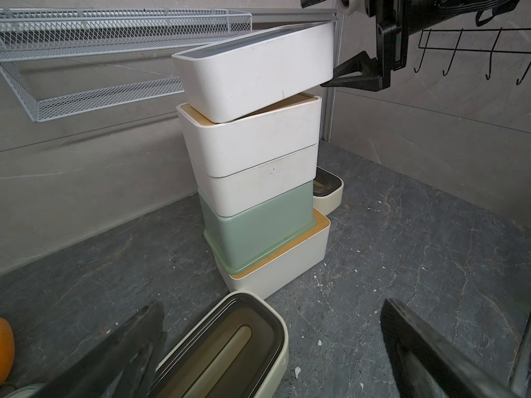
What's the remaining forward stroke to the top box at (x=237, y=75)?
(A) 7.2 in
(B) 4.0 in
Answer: A
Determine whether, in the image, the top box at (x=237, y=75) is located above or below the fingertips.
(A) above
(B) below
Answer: A
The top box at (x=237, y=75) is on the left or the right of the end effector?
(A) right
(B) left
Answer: B
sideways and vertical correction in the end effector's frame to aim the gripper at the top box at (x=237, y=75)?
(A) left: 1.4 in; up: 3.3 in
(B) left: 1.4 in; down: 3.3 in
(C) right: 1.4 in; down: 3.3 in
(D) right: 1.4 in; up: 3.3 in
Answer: A
